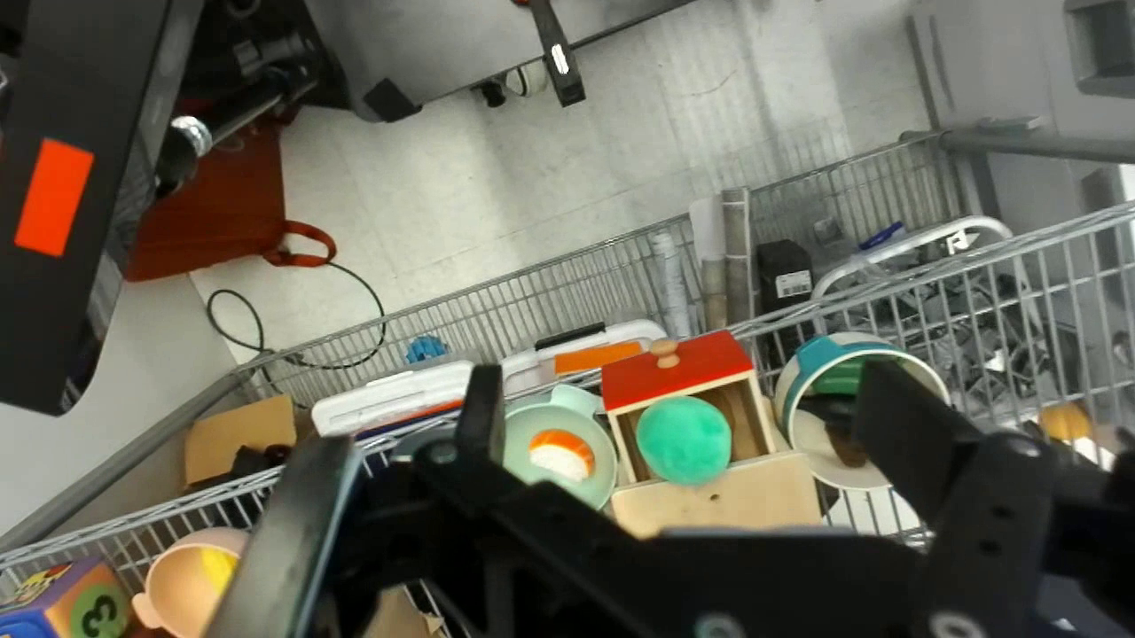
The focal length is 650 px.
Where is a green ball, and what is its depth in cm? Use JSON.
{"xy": [684, 439], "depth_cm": 44.3}
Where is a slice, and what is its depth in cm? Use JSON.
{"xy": [561, 455], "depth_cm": 56.9}
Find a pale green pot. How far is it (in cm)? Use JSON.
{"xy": [517, 444], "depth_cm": 56.9}
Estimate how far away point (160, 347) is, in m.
1.16
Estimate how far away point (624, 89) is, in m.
1.18
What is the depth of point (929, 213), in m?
1.16
